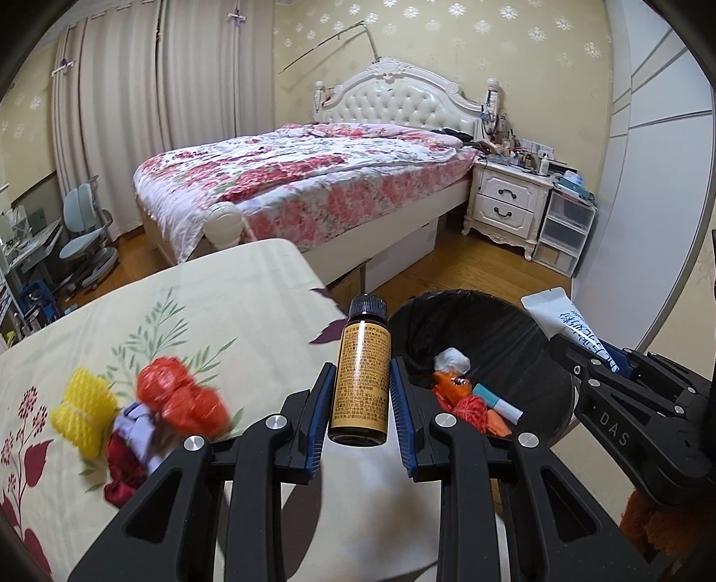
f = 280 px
Prompt: Measure the spot at pixel <371, 357> to the spot at pixel <420, 240>, straight line.
A: 144.0cm B: 236.1cm C: 387.3cm D: 635.1cm
Response: A

Prompt: More than 20cm between the camera and the spot at pixel <230, 340>?
A: No B: Yes
Response: B

Prompt: Which is farther out, the spot at pixel <526, 197> or the spot at pixel <214, 433>?
A: the spot at pixel <214, 433> B: the spot at pixel <526, 197>
Response: B

Prompt: Give the 3D distance separating the spot at pixel <526, 197> and the spot at pixel <230, 340>.
A: 94.6cm B: 179.4cm C: 49.9cm
Response: B

